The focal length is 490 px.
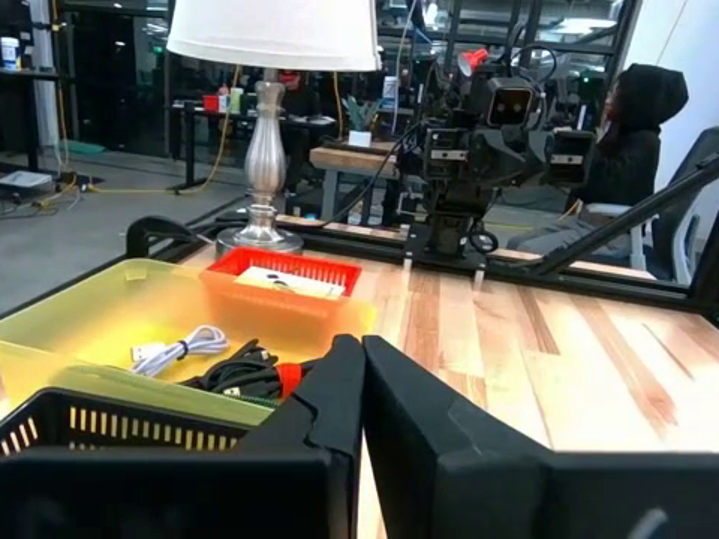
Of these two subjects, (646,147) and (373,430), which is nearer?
(373,430)

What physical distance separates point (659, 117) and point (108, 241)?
3.180 m

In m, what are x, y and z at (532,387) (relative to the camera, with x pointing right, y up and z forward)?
(0.161, -0.111, 0.469)

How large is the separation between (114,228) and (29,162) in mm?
1184

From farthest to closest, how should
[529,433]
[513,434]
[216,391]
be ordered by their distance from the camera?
1. [529,433]
2. [216,391]
3. [513,434]

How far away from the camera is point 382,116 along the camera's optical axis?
2677 mm

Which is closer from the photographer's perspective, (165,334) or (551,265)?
(165,334)

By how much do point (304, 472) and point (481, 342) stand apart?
1.741ft

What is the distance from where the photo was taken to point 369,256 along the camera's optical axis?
2.533 feet

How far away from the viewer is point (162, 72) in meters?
4.442

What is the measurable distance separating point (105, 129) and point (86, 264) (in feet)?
7.429

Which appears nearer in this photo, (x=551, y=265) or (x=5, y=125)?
(x=551, y=265)

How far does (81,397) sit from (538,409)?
362 millimetres

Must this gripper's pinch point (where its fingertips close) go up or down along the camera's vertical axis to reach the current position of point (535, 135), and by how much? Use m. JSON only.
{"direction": "up", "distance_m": 0.169}

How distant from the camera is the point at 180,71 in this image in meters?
4.196

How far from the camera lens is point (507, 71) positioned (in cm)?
60.8

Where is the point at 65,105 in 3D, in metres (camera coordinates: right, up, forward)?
(-2.700, 1.505, 4.217)

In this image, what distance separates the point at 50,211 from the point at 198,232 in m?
3.629

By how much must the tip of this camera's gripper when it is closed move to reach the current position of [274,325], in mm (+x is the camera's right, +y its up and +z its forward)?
(-84, -34, 354)

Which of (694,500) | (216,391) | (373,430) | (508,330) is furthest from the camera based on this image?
(508,330)

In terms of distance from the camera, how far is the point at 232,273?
541 mm

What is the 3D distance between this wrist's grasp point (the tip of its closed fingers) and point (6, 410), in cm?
34.9

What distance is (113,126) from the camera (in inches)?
175.93

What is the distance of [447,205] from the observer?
0.735 metres

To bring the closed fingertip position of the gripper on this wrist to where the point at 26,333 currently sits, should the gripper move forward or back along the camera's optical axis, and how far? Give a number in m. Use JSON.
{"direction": "forward", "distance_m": 0.230}

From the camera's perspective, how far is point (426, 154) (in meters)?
0.576

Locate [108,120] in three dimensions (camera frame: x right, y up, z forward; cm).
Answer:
(-240.0, 142.4, 443.8)
